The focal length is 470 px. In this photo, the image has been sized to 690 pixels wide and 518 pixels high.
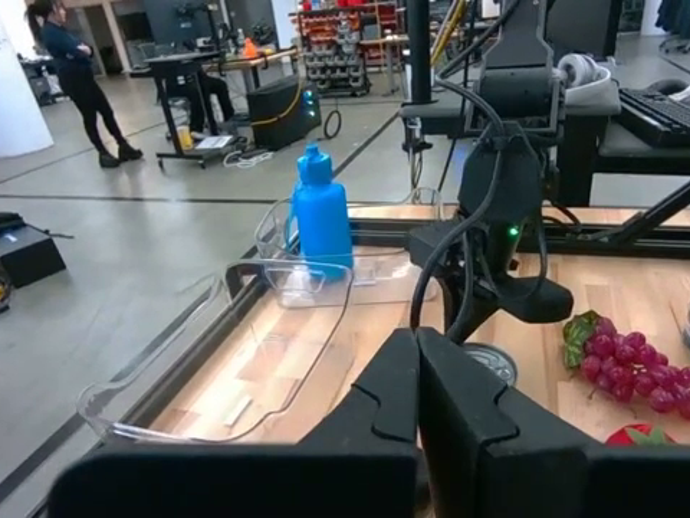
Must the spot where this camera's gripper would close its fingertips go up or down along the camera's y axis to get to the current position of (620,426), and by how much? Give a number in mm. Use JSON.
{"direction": "down", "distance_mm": 134}

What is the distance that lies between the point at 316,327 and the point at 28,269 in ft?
9.14

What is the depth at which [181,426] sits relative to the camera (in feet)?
1.60

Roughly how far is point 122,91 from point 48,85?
84.0 cm

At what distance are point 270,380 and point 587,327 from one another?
351mm

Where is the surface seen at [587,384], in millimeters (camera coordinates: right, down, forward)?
(247, 128, 457)

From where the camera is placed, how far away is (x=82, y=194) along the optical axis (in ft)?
13.45

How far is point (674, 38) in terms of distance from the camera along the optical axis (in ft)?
18.14

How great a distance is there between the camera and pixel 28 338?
2.28 meters

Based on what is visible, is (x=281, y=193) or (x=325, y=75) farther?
(x=325, y=75)

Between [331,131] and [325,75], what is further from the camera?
[325,75]

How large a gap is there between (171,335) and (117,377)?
0.938ft

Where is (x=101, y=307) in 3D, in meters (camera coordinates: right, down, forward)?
(-1.244, 0.247, 2.449)

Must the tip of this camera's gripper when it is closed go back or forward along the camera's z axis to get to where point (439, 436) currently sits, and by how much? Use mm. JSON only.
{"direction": "back", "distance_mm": 29}

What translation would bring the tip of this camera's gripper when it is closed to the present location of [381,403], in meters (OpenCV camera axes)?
(-0.011, 0.001, -0.040)

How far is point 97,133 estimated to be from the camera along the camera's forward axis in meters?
4.44

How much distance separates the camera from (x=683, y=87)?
1.20m

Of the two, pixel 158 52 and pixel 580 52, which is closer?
pixel 580 52

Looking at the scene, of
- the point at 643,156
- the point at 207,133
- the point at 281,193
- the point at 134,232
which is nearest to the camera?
the point at 643,156

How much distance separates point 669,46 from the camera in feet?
17.72

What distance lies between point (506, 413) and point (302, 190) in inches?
24.24

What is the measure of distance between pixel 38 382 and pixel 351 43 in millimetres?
4868

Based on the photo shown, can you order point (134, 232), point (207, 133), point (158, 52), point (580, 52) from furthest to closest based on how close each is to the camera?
point (207, 133) → point (158, 52) → point (134, 232) → point (580, 52)

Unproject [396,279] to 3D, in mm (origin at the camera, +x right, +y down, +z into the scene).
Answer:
(75, 30, 675)

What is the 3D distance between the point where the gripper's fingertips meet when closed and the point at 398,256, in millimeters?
636

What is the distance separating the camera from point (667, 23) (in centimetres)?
540.8

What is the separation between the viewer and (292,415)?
0.48 meters
